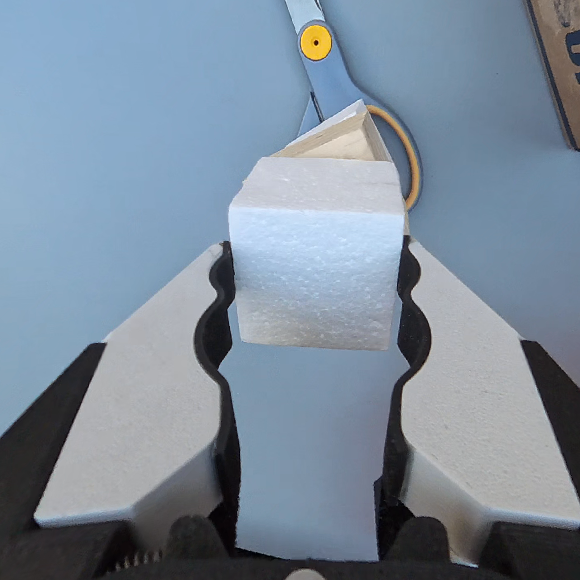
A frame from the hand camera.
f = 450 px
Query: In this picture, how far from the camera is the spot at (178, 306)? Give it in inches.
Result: Roughly 4.1 in.
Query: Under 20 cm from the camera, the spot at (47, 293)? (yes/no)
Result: No.
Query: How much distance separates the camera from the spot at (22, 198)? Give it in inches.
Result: Roughly 12.5 in.
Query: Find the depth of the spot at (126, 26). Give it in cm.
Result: Roughly 26.2 cm.
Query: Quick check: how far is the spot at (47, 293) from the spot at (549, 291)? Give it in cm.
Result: Roughly 35.6 cm.
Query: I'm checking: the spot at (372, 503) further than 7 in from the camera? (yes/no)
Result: Yes.
